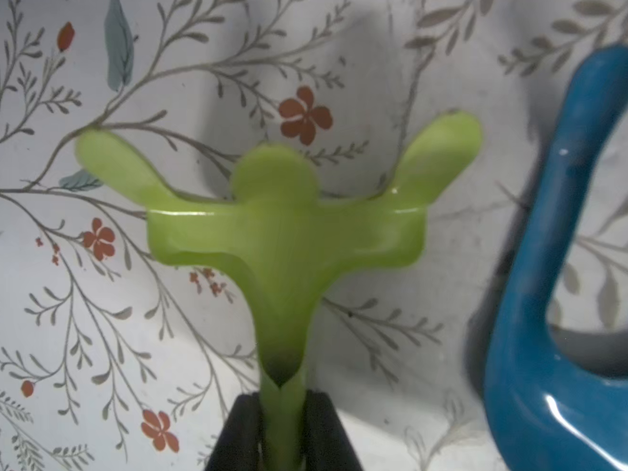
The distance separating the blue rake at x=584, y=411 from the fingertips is 7 cm.
